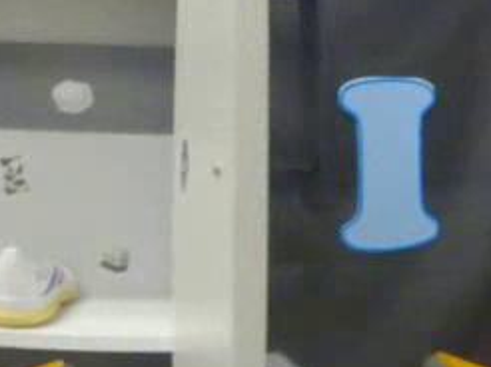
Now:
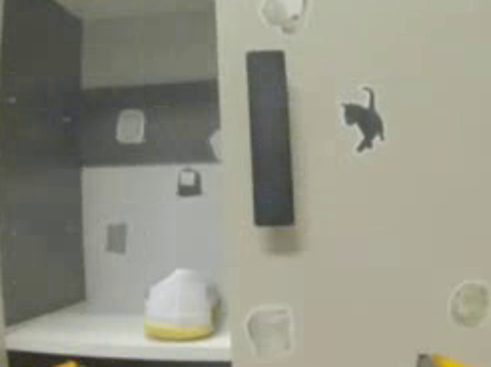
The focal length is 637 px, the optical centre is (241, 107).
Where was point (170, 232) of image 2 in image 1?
out of view
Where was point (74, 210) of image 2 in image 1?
out of view
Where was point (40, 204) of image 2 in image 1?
out of view
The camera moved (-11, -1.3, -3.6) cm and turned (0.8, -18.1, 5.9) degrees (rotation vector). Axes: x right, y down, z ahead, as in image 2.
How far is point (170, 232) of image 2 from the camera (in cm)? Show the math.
Match in image 1: out of view, so can't triangulate
Estimated depth ≈ 86.4 cm
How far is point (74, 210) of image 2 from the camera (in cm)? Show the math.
Match in image 1: out of view, so can't triangulate
Estimated depth ≈ 84.7 cm
